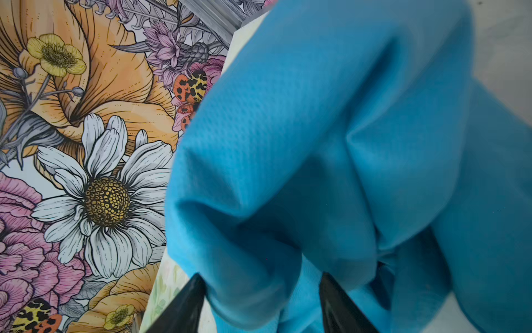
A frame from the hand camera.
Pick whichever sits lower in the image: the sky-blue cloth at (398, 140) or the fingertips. the fingertips
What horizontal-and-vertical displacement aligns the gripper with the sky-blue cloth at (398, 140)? 0.046 meters right, then 0.070 meters up
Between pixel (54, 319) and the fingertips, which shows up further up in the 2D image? the fingertips
